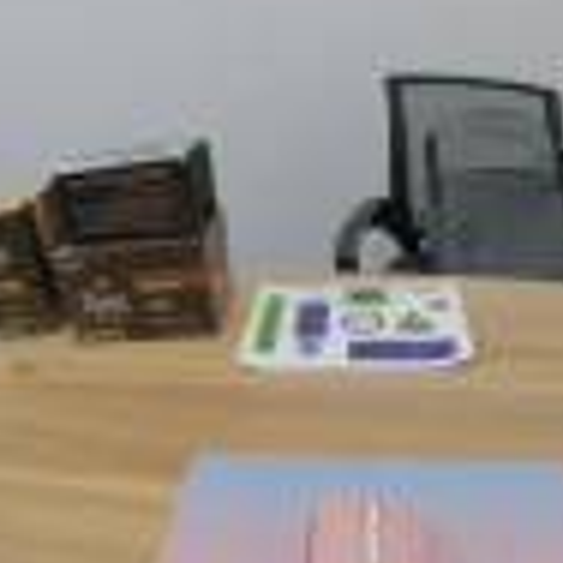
Tell me the distance from the viewpoint to point (164, 416).
0.39m
How far are point (530, 194) and point (206, 530) from each other?
0.97m
Which is nearer to us in this shot, point (338, 68) or point (530, 194)?
point (530, 194)
Which one is closer up, point (134, 380) or point (398, 452)?
point (398, 452)
In this photo, does point (206, 530) lie less than 0.1m from the point the shot was taken from?
nope
